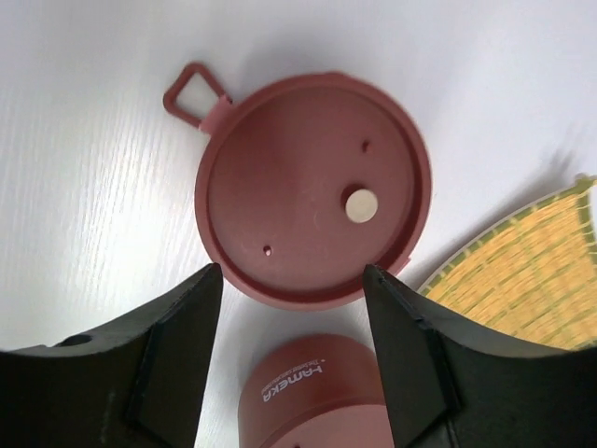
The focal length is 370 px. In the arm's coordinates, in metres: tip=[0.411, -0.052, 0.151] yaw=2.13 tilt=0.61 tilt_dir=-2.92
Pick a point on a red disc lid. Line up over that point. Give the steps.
Red disc lid: pixel (313, 189)
Where the gripper would land: (267, 222)
Gap right in the picture ≈ 0.028 m
Gap up in the picture ≈ 0.020 m
Picture right, in the arm's axes = (cos(yaw), sin(yaw)) = (cos(2.13), sin(2.13)) = (-0.531, 0.848)
Picture up, in the arm's axes = (-sin(yaw), cos(yaw)) = (-0.848, -0.531)
Move = gap right * picture right + gap up * picture up = 0.028 * (-0.531, 0.848) + 0.020 * (-0.848, -0.531) = (-0.032, 0.013) m
Goal = tip + move = (0.411, -0.052) + (-0.032, 0.013) = (0.379, -0.039) m
Length of the move = sqrt((-0.032)^2 + 0.013^2) = 0.035 m
Lined up to begin with (within 0.02 m)? 0.035 >= 0.02, so no
